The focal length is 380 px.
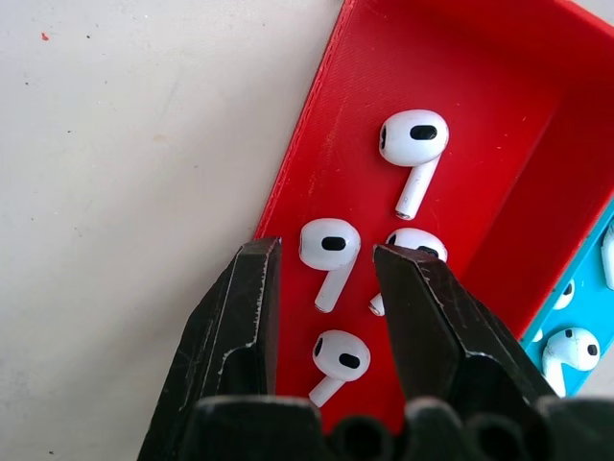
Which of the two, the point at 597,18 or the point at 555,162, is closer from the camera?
the point at 597,18

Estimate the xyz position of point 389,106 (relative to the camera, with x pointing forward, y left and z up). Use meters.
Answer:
(0.104, -0.024, 0.034)

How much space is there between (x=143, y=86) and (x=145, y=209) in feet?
0.11

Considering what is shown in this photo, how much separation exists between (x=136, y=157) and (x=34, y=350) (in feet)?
0.23

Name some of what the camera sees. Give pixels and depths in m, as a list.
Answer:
- earbuds (328, 245): 0.104 m

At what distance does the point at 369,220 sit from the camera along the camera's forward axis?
0.11m

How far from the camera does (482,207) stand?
11.7 centimetres

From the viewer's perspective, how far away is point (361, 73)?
10.0cm

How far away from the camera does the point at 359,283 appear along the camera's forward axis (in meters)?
0.12

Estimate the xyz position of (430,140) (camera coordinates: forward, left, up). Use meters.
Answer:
(0.097, -0.033, 0.022)

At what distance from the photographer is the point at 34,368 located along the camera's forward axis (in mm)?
117

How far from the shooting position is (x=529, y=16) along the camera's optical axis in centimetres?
8.2

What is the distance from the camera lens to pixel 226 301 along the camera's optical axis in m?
0.07

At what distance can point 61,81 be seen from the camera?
0.10 meters

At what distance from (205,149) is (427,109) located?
0.207 ft

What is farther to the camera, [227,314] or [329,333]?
[329,333]

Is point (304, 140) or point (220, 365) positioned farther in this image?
point (304, 140)
